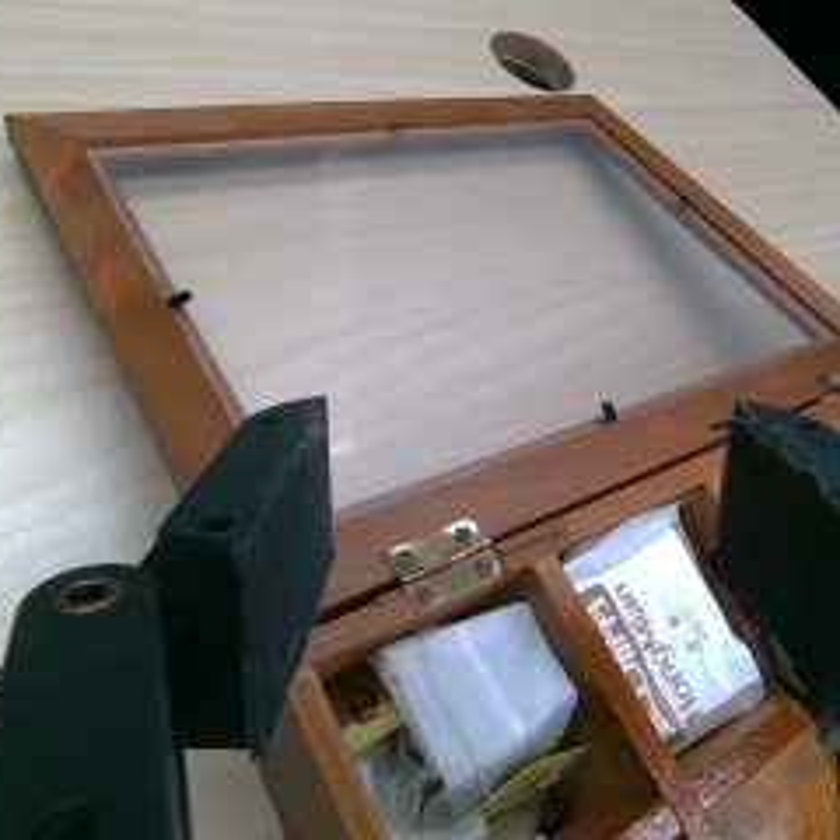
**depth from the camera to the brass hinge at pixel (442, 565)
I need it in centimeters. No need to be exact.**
17

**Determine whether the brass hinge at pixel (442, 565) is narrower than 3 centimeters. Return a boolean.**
true

